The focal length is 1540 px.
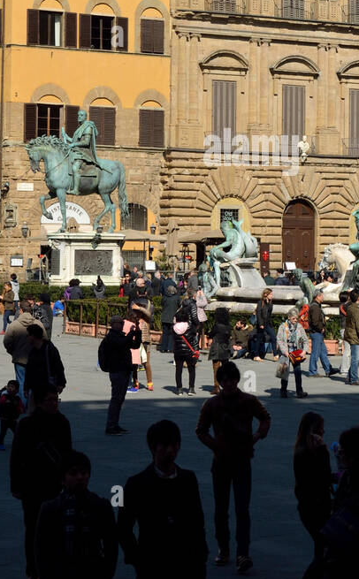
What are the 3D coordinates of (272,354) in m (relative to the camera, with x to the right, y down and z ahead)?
(1.63, 1.14, 26.95)

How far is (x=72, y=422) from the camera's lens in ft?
57.9

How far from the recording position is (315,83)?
58.5m

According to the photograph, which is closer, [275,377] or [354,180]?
[275,377]

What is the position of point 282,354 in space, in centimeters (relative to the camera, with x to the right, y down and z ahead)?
(136, 86, 2041)

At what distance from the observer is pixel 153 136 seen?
181 feet

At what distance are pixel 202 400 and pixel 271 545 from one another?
9.11m

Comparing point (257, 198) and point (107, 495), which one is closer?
point (107, 495)

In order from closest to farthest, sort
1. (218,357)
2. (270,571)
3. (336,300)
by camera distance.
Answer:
1. (270,571)
2. (218,357)
3. (336,300)

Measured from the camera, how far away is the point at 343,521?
7335mm

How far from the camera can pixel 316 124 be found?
2301 inches

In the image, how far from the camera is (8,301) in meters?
24.4

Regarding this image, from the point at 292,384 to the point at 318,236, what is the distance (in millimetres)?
36788

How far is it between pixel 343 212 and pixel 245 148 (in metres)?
4.69

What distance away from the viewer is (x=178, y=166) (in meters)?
55.2

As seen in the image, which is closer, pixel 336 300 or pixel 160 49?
pixel 336 300

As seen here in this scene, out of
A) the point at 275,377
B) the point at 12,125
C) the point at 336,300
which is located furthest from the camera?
the point at 12,125

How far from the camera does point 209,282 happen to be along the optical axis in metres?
31.6

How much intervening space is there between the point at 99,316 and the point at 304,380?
33.3ft

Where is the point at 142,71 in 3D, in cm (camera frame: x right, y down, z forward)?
(-132, -782, 5506)

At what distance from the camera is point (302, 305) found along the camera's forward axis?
24.0 m

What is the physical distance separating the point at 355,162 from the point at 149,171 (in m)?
8.59

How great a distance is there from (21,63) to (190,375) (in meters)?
34.0
